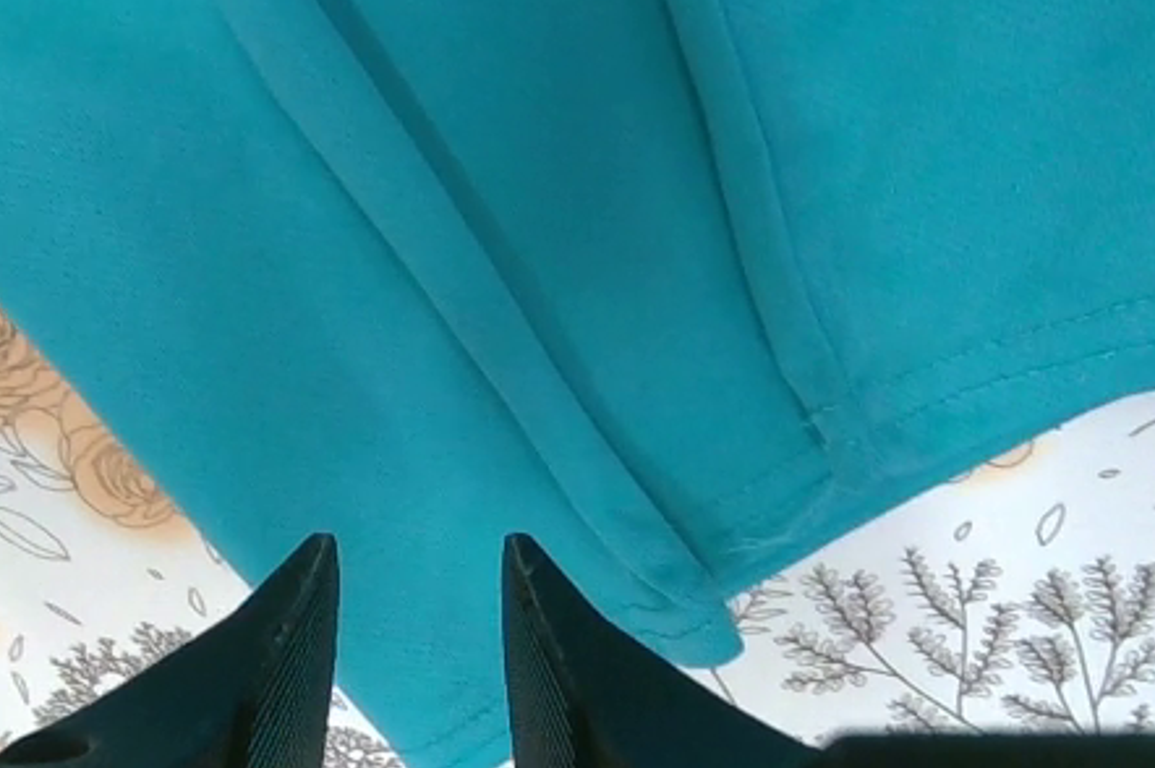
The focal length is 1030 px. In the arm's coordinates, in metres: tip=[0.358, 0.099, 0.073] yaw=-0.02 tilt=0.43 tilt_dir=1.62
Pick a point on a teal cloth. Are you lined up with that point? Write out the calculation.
Teal cloth: pixel (631, 176)
Going straight down, the gripper lands at: (430, 398)
Offset right in the picture ≈ 0.035 m
Offset up in the picture ≈ 0.044 m
Picture right, in the arm's axes = (cos(yaw), sin(yaw)) = (cos(-0.02), sin(-0.02)) = (1.000, -0.020)
Picture up, in the arm's axes = (-sin(yaw), cos(yaw)) = (0.020, 1.000)
Move = offset right * picture right + offset up * picture up = 0.035 * (1.000, -0.020) + 0.044 * (0.020, 1.000) = (0.036, 0.043) m
Goal = tip + move = (0.358, 0.099) + (0.036, 0.043) = (0.394, 0.142) m
Length of the move = sqrt(0.036^2 + 0.043^2) = 0.056 m
Lined up (within 0.02 m)? 0.056 >= 0.02, so no
